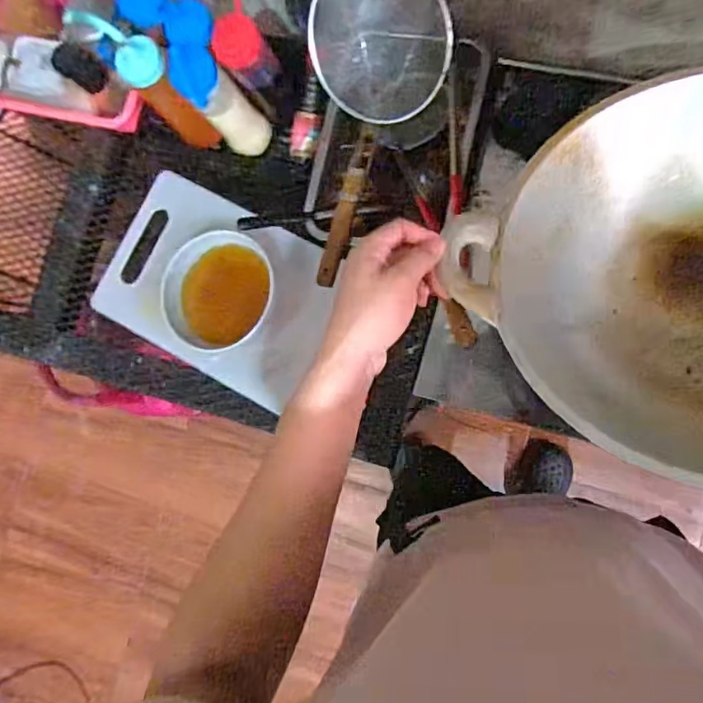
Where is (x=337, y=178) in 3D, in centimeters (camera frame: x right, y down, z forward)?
(-1.4, -24.0, 76.6)

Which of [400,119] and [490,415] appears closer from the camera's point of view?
[400,119]

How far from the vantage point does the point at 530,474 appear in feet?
4.425

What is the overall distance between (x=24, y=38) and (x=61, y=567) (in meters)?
1.552

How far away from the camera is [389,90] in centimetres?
78.5

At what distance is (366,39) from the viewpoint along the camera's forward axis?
0.768 meters

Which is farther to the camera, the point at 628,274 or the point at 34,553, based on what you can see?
the point at 34,553

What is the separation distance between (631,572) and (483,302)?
8.86 inches

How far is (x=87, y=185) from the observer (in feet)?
3.077

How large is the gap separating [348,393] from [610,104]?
35.8 centimetres

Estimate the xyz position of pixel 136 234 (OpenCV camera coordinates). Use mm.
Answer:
(-324, -178, 888)

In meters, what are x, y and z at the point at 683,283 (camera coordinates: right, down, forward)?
(0.325, -0.067, 0.485)

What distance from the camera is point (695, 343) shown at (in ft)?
1.538

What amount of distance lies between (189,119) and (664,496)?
128.9 centimetres

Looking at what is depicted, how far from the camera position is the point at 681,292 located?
48.6cm

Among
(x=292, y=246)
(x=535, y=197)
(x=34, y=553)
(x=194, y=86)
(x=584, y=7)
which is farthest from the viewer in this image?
(x=34, y=553)

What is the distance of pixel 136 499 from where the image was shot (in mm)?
1644

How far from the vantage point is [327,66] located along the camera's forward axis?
77.0 centimetres

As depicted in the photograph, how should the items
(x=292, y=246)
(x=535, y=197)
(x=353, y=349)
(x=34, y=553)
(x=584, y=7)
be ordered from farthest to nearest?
(x=34, y=553)
(x=292, y=246)
(x=584, y=7)
(x=535, y=197)
(x=353, y=349)

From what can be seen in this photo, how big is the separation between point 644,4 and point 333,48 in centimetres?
39.8

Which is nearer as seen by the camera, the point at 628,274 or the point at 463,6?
the point at 628,274

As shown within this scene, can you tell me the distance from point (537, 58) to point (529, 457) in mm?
970

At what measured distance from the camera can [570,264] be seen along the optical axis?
0.504 m
